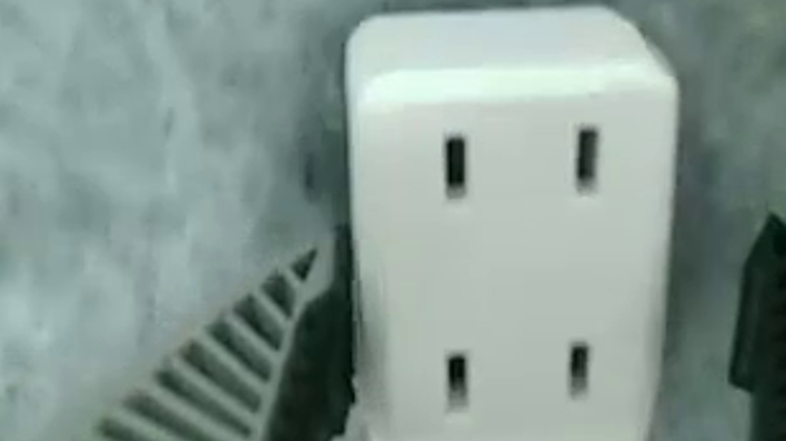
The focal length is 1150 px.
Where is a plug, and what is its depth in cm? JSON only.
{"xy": [509, 128], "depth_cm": 10.1}
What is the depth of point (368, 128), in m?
0.101
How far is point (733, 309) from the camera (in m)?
0.136
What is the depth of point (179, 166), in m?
0.123
